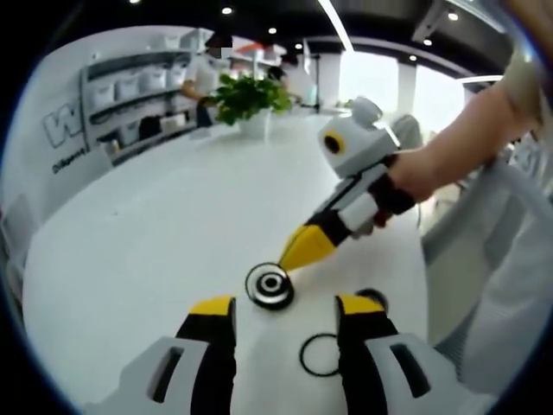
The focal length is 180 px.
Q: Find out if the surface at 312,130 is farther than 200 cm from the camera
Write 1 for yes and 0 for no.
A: 0
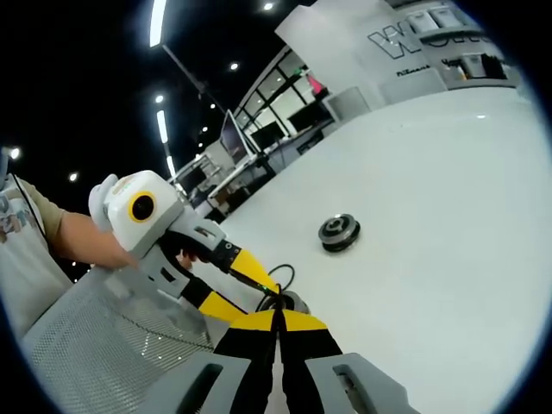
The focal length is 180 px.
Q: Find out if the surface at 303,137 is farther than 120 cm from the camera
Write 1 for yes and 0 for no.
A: 1
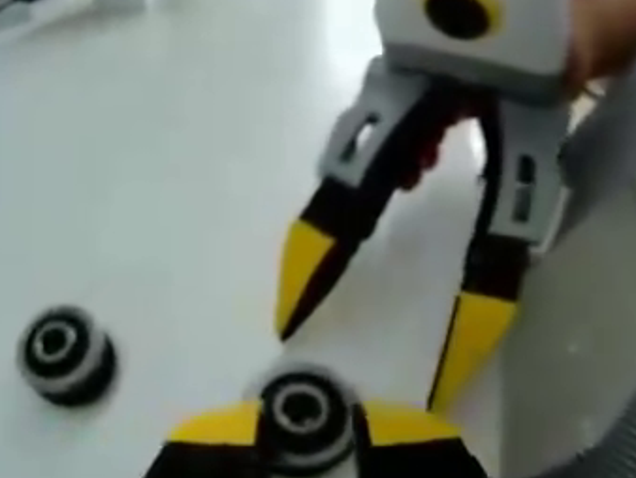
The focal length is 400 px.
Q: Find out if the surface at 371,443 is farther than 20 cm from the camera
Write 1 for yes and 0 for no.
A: 0
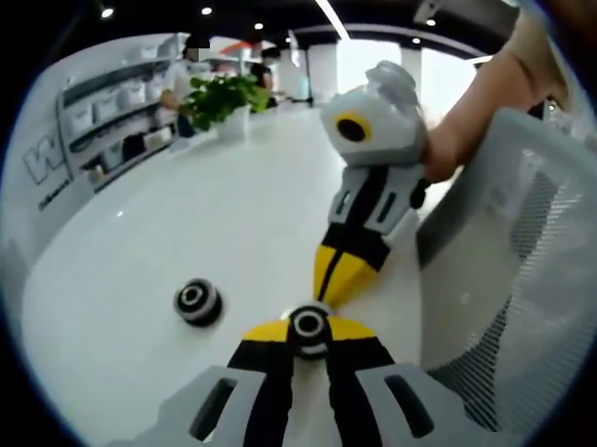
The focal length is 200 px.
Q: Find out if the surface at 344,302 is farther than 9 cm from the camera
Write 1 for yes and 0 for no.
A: 1
